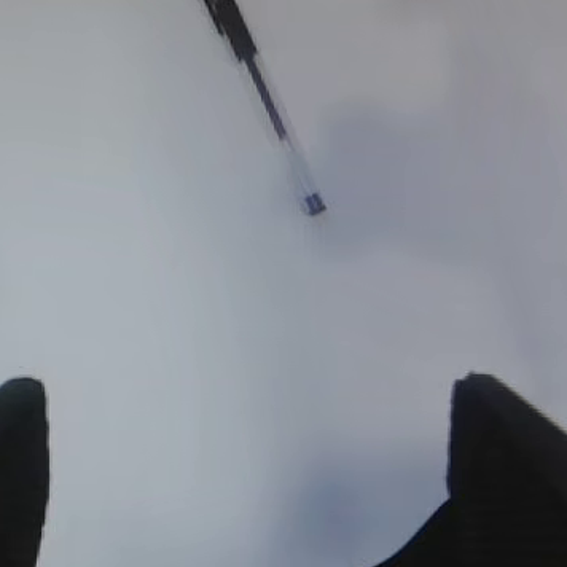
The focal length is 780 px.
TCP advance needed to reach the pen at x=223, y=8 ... 11 inches
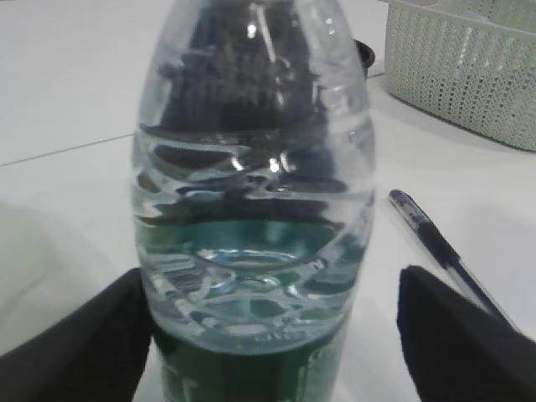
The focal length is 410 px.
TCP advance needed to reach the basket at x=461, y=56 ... 10 inches
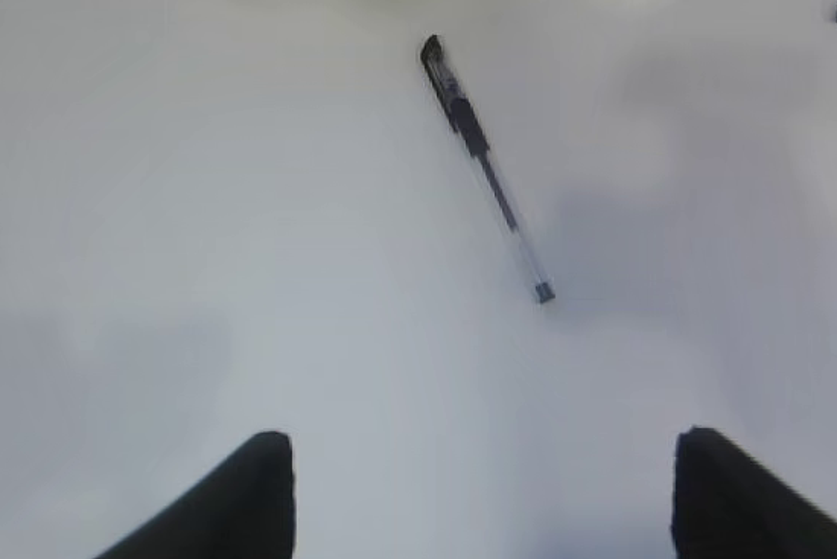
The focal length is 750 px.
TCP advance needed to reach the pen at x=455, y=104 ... 11 inches
